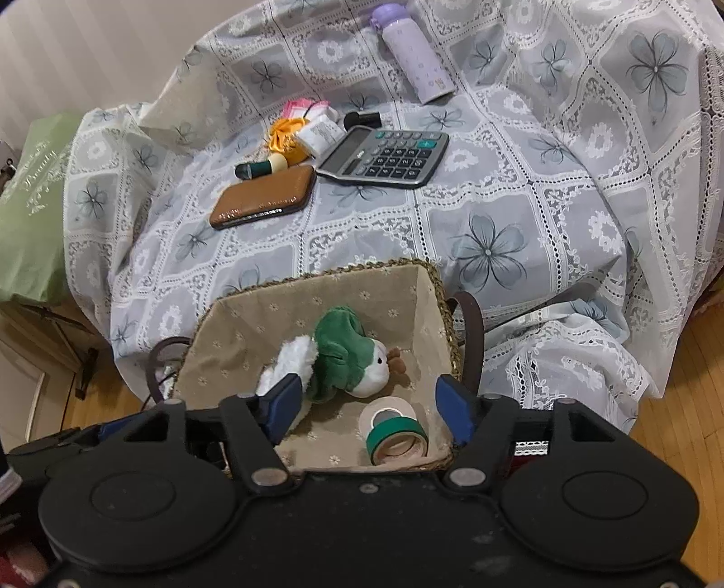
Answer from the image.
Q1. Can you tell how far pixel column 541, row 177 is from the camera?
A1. It's about 296 mm away.

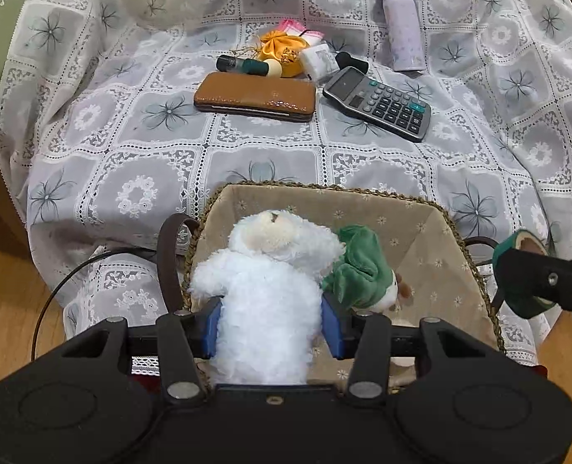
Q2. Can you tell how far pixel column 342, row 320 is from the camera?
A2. It's about 109 mm away.

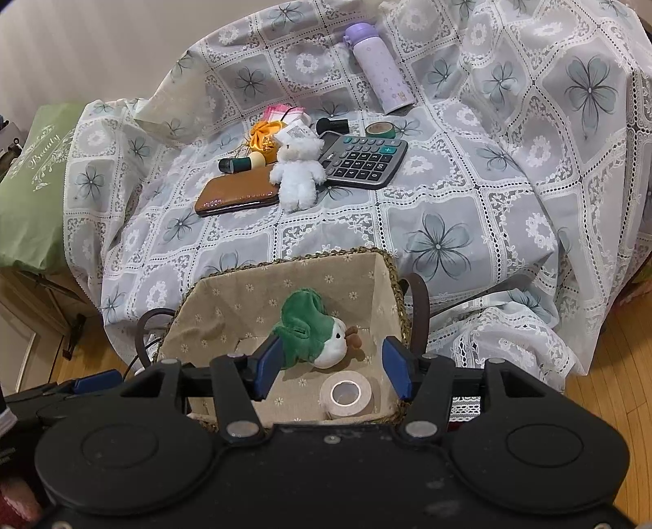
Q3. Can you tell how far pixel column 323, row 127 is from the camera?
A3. It's about 483 mm away.

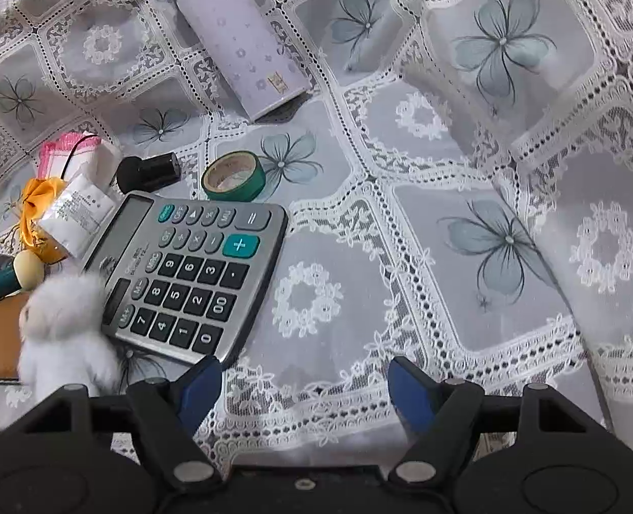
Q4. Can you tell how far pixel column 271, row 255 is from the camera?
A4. It's about 227 mm away.

